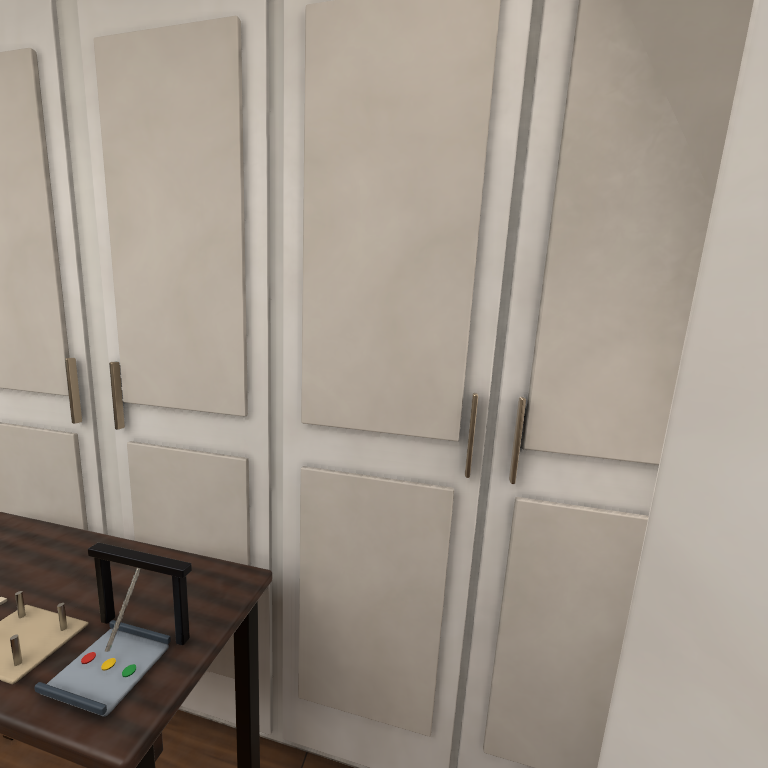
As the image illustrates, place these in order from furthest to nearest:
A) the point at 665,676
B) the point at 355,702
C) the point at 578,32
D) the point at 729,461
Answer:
the point at 355,702 > the point at 578,32 > the point at 665,676 > the point at 729,461

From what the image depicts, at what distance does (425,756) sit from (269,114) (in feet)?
5.76

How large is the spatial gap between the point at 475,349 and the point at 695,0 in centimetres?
69.0

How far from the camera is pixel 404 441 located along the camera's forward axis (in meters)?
0.80

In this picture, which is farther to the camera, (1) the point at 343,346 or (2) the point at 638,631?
(1) the point at 343,346

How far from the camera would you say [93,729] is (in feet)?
1.63

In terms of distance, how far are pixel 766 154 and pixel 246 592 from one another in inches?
44.19

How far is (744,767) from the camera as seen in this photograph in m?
0.37

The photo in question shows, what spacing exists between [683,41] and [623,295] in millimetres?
434

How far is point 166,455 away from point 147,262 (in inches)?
21.09

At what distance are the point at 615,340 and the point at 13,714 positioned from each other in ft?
4.03

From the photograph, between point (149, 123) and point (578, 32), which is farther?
point (149, 123)

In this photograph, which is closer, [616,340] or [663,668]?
[663,668]

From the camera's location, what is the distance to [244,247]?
80.3 cm

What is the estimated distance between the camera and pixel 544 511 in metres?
0.74

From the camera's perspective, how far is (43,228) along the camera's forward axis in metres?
0.91

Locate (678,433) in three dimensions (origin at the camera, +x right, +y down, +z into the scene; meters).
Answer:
(0.381, 0.064, 0.417)

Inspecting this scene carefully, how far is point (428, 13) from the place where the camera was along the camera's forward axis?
63.8 centimetres

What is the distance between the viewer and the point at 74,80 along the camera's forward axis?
849 mm

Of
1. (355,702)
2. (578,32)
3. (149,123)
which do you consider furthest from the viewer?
(355,702)

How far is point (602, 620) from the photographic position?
0.75 meters

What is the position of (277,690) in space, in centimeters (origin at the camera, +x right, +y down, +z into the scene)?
(-33.8, 97.1, 102.3)

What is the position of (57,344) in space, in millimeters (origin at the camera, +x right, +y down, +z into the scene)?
(-970, -117, 959)
